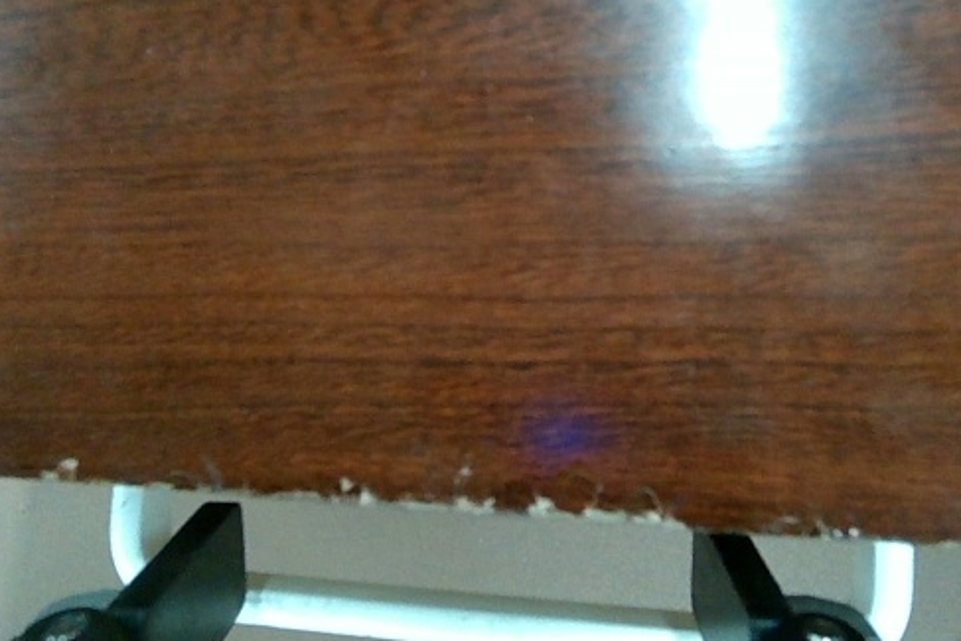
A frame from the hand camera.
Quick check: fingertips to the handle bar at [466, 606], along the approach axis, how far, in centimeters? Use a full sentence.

Along the tool axis, the handle bar at [466, 606] sits beyond the tool tip by 1.6 cm.

